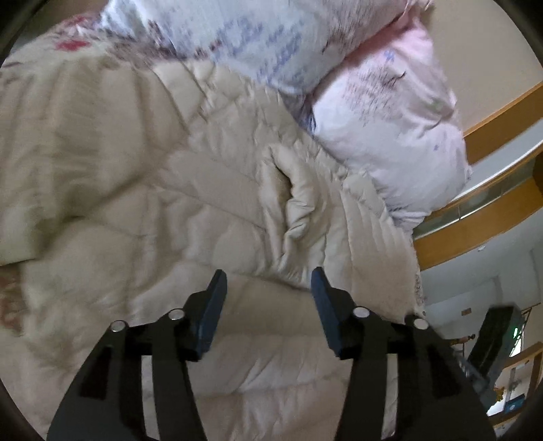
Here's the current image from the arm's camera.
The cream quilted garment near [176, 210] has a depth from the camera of 0.122 metres.
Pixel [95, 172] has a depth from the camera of 0.084 metres.
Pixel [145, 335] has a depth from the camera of 0.065 metres.
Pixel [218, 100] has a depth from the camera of 0.179 metres.
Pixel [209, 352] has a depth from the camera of 0.093 metres.
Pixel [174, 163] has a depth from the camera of 0.133 metres.
